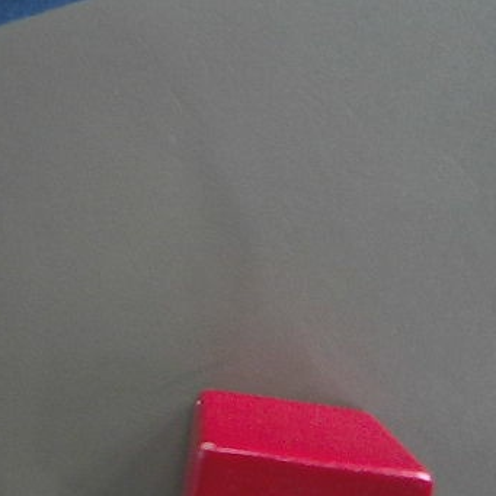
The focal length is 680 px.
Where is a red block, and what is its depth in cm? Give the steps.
Position in the image: (277, 467)
Edge pixels: (189, 462), (418, 462)
Span in the image = 418 - 189 = 229 px
Physical span ≈ 5.0 cm
Distance = focal length × physical span / span in the image = 680 × 5.0 / 229 = 14.8 cm
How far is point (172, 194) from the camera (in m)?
0.19
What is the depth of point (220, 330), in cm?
18.8
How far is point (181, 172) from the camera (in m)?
0.19
